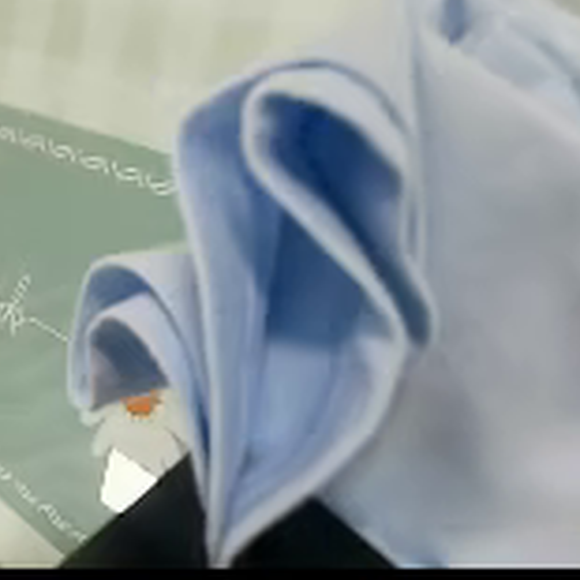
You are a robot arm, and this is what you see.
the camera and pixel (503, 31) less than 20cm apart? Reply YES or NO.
NO
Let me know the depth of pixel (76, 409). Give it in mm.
555mm
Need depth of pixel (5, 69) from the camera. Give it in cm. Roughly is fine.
62cm
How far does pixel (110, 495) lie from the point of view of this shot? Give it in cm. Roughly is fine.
53cm
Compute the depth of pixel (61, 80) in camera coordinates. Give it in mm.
576mm
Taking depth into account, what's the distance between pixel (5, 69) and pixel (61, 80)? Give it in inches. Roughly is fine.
3in
